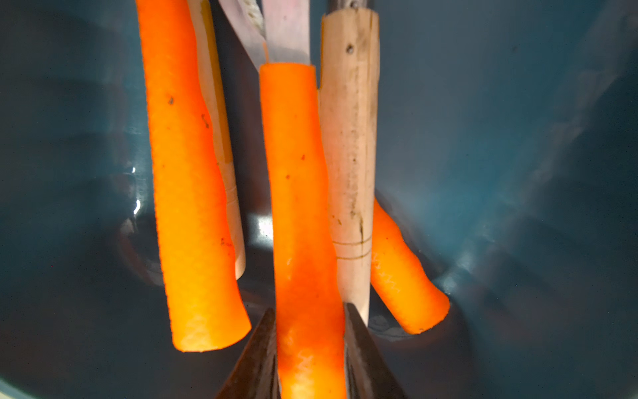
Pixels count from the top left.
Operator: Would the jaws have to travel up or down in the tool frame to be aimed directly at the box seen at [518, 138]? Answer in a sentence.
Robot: In the gripper's own frame, pointing straight at the box seen at [518, 138] requires the gripper to move up.
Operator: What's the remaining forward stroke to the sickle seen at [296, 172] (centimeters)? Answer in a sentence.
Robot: The sickle seen at [296, 172] lies ahead of the gripper tips, along the gripper axis, by 0.8 centimeters.
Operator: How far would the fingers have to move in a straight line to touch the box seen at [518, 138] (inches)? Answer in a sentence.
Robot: The straight-line distance between the gripper tips and the box seen at [518, 138] is 5.3 inches.
